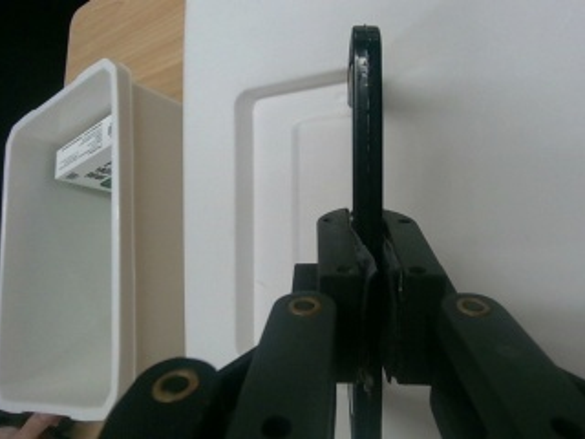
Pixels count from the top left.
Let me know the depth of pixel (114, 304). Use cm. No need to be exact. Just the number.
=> 25
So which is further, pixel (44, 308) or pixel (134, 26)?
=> pixel (134, 26)
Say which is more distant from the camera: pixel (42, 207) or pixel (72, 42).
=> pixel (72, 42)
